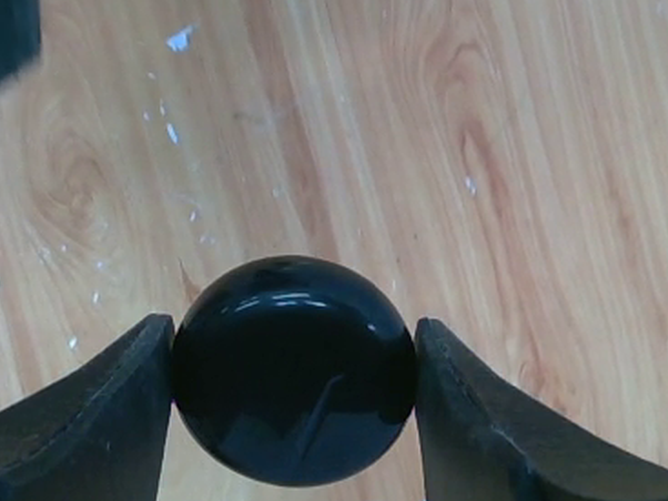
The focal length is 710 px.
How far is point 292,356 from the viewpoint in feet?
0.430

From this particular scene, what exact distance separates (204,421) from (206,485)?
7.90 inches

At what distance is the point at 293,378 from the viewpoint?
13.2 centimetres

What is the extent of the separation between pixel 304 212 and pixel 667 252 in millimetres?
219

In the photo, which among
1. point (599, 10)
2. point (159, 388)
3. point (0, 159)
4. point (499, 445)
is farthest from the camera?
point (599, 10)

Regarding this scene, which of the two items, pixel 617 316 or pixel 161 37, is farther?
pixel 617 316

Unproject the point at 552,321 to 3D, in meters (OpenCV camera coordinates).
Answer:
(0.117, 0.038, 0.382)

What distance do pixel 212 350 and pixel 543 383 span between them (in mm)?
288

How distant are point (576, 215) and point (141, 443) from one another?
0.319 meters

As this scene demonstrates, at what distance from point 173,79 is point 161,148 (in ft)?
0.104

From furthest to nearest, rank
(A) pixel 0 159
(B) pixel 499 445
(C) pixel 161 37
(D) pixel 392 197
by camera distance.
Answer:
(D) pixel 392 197 > (C) pixel 161 37 > (A) pixel 0 159 > (B) pixel 499 445

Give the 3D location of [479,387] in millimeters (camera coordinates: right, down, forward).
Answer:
(22, 20, 106)

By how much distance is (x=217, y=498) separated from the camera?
32.2 centimetres

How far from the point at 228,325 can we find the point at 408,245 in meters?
0.231

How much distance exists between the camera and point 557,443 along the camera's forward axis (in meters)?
0.084

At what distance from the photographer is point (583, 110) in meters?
0.388

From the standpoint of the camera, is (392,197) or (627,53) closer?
(392,197)

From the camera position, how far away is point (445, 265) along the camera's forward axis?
0.360m

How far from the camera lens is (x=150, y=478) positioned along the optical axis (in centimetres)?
12.5

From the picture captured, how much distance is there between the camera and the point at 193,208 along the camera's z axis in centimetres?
31.8

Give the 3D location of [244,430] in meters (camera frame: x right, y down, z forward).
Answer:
(-0.017, 0.035, 0.136)

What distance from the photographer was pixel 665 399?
40.8 cm

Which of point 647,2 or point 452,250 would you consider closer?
point 452,250
